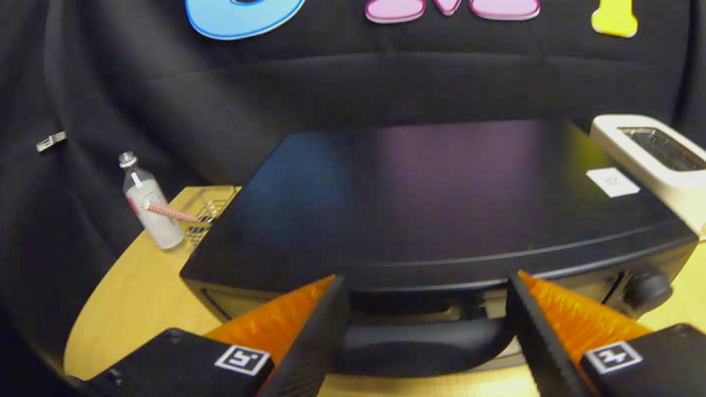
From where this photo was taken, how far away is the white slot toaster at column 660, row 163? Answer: 23.0 cm
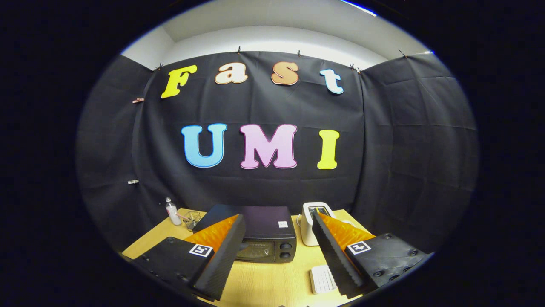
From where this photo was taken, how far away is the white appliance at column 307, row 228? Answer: 48.1 cm
